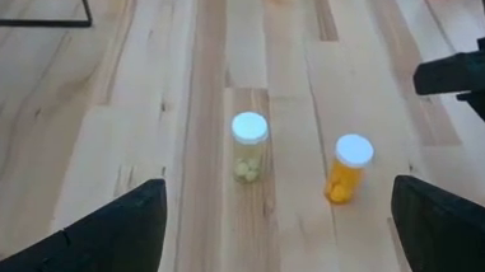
Relative to the camera, the white round cap located at 250,125 sits at a depth of 12 in.
The physical width of the white round cap located at 250,125 comes out to 1 in.
